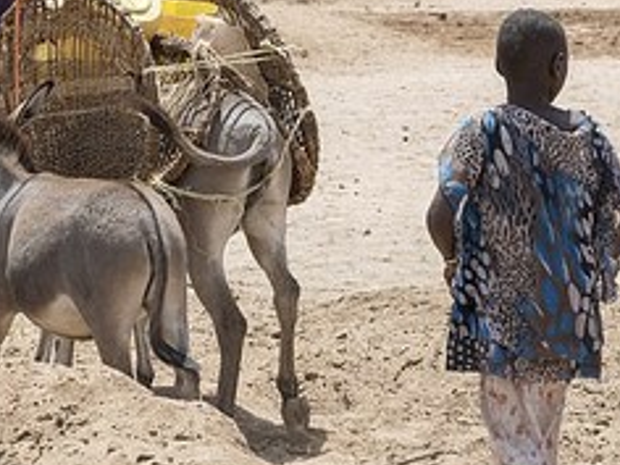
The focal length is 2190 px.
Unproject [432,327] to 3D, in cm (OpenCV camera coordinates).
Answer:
(53, 41, 956)

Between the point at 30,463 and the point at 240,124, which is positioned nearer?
the point at 30,463

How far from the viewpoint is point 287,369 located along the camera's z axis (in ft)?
27.5

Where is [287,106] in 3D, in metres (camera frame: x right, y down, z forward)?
(-0.09, -0.50, 8.67)

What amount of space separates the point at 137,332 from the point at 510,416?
2202 millimetres

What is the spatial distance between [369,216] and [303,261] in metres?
1.31

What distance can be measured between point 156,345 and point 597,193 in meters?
2.15

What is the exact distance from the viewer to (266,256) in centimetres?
859

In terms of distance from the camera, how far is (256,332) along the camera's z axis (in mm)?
9818

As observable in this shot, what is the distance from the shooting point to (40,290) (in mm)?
7155

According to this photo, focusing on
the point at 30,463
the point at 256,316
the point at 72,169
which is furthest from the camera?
the point at 256,316

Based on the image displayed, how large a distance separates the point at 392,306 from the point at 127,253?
3.06 meters

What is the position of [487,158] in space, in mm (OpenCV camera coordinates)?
(454, -189, 5614)

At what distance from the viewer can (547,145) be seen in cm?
562

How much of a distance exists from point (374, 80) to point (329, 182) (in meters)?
5.54

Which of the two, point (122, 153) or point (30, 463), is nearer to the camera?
point (30, 463)

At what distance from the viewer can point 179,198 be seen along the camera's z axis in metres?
8.17

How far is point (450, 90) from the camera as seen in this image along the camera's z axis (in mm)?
18532

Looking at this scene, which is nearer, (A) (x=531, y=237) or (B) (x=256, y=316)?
(A) (x=531, y=237)

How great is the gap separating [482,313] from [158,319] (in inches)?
72.7

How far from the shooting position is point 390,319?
9.81 metres

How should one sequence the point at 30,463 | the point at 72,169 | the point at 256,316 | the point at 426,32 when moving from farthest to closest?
1. the point at 426,32
2. the point at 256,316
3. the point at 72,169
4. the point at 30,463

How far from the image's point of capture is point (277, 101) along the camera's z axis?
8.67m
